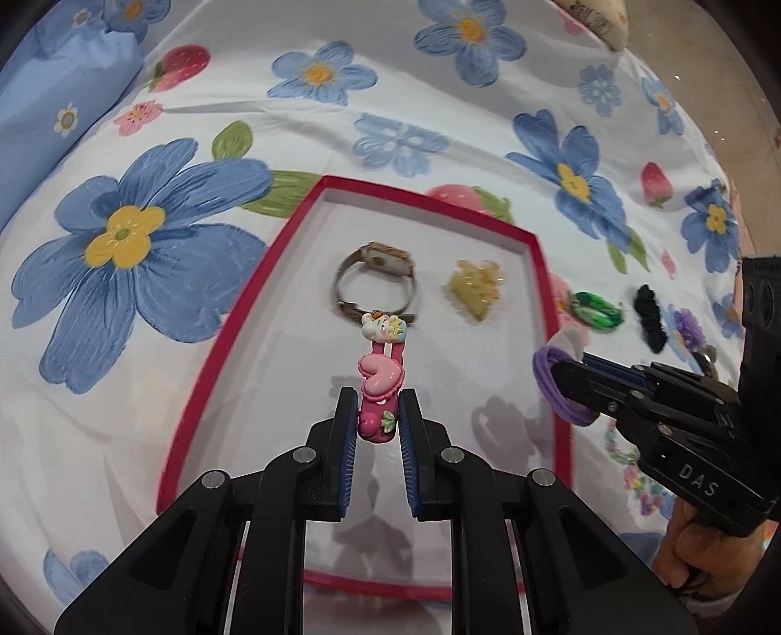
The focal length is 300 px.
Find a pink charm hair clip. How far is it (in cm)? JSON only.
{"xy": [383, 371], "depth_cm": 12.3}
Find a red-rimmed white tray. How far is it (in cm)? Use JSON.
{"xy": [280, 360], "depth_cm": 17.2}
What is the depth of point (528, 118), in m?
0.353
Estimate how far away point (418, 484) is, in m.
0.071
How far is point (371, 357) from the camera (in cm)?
12.8
